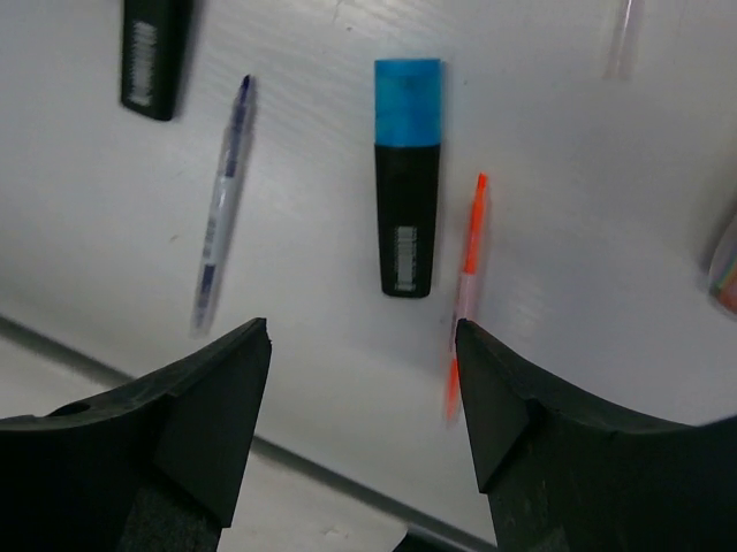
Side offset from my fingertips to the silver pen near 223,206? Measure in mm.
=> Left by 70 millimetres
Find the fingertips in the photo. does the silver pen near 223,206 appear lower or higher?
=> Higher
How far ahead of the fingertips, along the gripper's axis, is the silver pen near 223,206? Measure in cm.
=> About 8.4 centimetres
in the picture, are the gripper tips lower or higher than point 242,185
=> Lower
